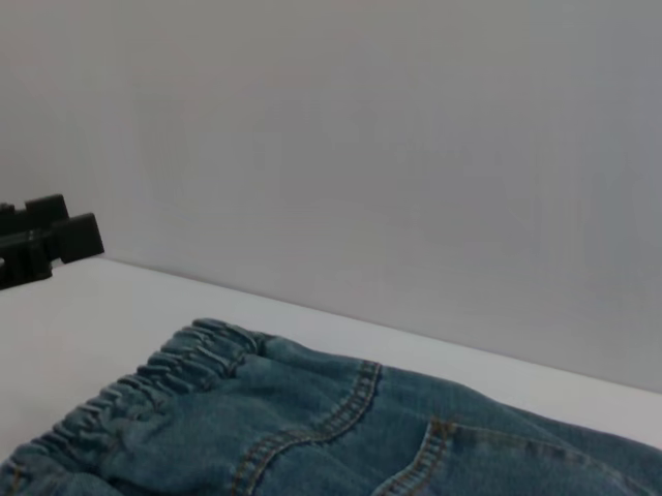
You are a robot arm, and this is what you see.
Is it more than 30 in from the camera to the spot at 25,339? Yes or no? no
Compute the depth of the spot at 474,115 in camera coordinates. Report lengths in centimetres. 35.8 cm
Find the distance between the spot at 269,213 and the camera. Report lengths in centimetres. 51.4 cm
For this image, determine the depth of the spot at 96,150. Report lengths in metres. 0.664 m
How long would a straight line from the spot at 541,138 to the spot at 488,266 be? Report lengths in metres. 0.088 m
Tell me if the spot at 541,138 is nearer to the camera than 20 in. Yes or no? yes
